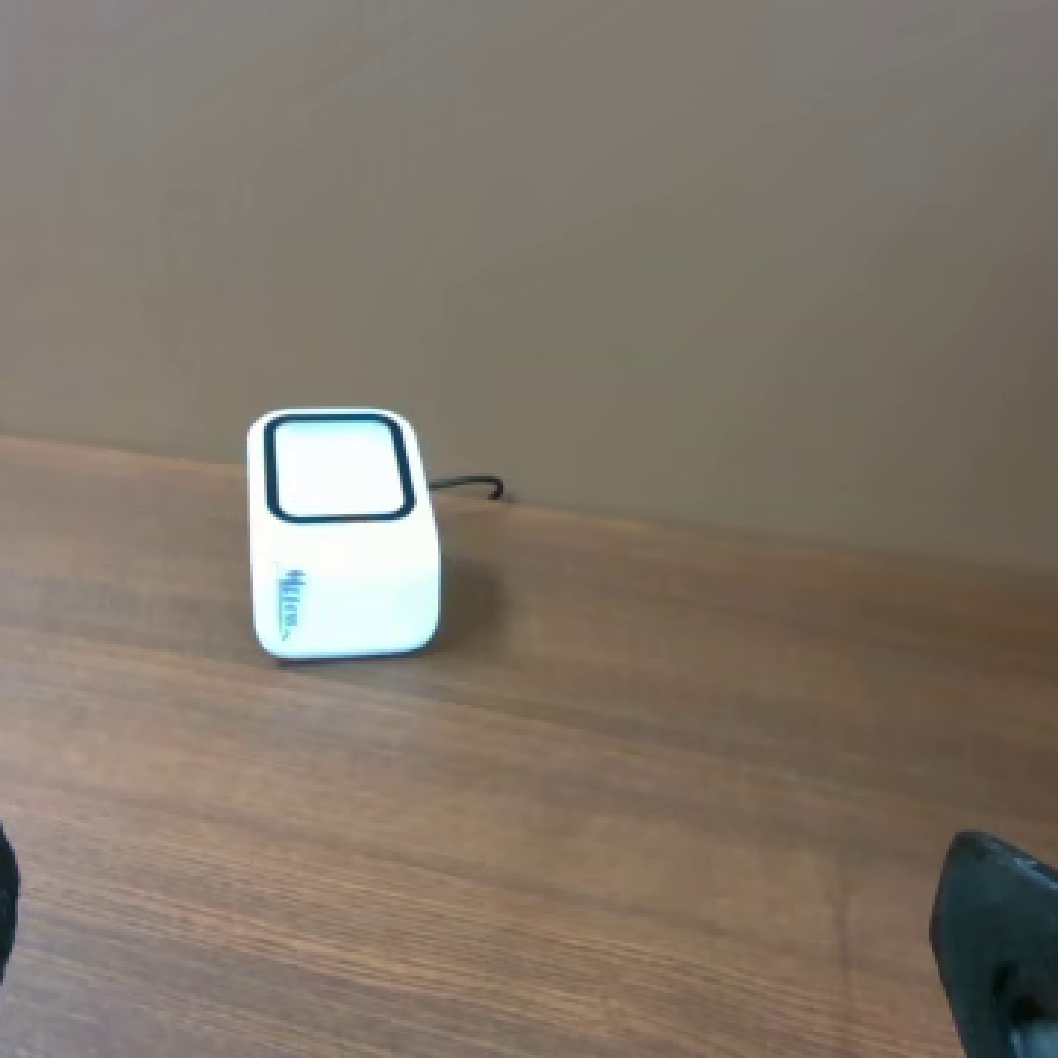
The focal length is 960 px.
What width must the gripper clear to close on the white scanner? Around 8.7 centimetres, I'd say.
